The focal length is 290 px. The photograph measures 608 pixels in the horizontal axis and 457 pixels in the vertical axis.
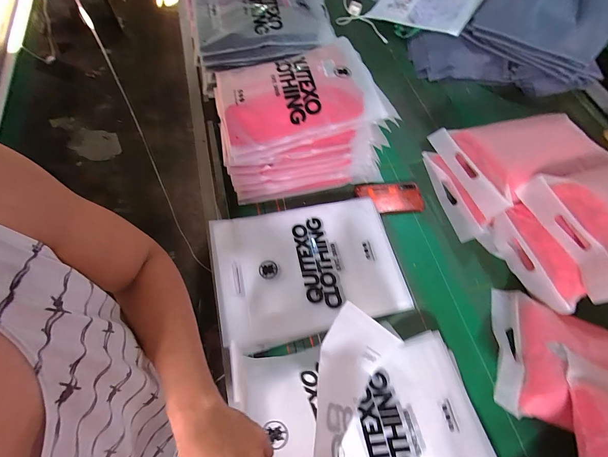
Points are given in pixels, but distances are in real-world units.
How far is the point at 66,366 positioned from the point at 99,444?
120 mm

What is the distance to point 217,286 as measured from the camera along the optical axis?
1.849 ft

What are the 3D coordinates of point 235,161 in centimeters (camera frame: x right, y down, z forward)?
(-14.2, -13.8, 60.4)

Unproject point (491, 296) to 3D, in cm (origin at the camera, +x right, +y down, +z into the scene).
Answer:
(40.1, 14.6, 62.7)

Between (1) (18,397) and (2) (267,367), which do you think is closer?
(1) (18,397)

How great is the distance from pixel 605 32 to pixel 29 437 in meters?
1.313

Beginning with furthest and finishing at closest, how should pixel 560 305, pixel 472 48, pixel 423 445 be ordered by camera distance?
pixel 472 48
pixel 560 305
pixel 423 445

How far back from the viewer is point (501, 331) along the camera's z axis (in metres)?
0.578

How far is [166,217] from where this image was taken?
170.2 centimetres

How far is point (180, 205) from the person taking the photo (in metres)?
1.679

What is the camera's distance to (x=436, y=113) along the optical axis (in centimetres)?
88.0

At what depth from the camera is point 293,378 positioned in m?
0.493

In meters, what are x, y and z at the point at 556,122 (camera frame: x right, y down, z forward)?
(0.559, -0.236, 0.648)

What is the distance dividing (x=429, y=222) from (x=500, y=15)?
0.630 m

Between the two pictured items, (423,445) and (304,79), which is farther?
(304,79)

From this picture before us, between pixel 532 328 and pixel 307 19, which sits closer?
pixel 532 328

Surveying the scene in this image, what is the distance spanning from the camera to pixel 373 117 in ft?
1.896

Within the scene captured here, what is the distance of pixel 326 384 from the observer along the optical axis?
1.315ft

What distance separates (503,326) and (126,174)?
1916mm

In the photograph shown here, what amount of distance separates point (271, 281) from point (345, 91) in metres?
0.410

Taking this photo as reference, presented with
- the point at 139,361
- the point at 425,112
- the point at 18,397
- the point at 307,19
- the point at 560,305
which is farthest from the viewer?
the point at 425,112

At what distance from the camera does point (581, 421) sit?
44.8cm

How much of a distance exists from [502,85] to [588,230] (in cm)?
63.2
